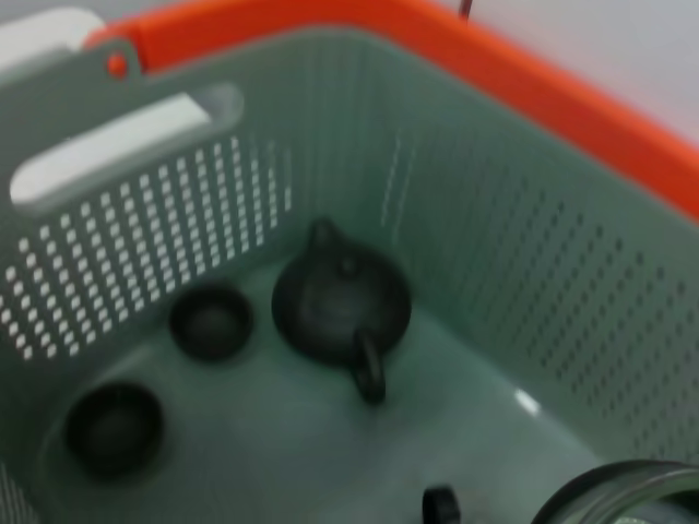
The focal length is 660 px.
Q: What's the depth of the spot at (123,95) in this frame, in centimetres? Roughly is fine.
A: The depth is 28 cm.
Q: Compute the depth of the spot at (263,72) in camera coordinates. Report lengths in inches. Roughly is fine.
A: Close to 13 in.
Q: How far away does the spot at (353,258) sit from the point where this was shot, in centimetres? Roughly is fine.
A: 39 cm from the camera.
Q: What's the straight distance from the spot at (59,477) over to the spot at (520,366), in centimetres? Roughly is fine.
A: approx 26 cm
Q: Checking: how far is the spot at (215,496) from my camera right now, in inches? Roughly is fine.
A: Maybe 13 in.
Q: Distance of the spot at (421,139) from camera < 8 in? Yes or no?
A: no
